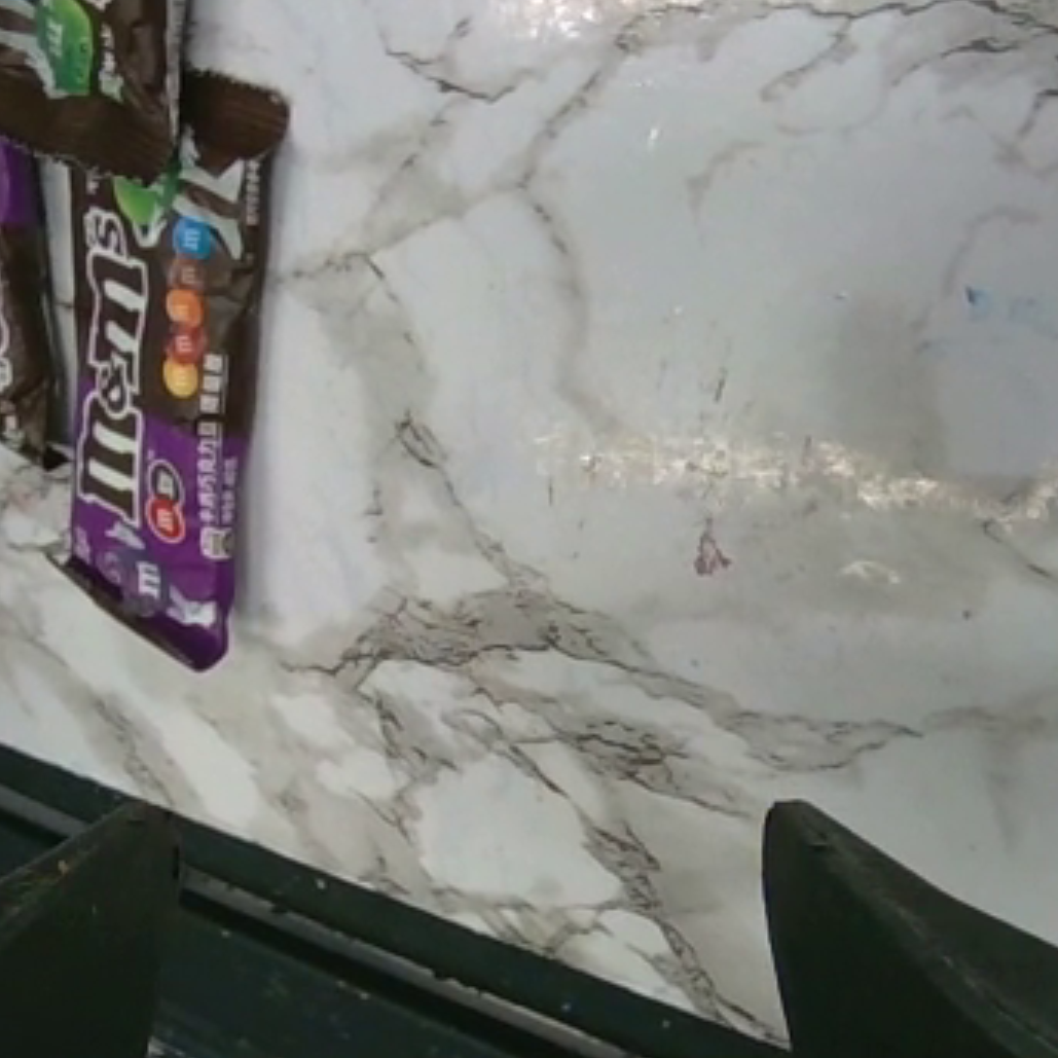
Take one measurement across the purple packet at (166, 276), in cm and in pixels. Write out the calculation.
Real size ≈ 13.1 cm
Opposite edges: (128, 626), (189, 74)
Apparent size = sqrt((189 - 128)^2 + (626 - 74)^2) = 555 px
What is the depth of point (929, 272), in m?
0.183
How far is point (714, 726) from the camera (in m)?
0.237
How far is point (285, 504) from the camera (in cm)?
28.4
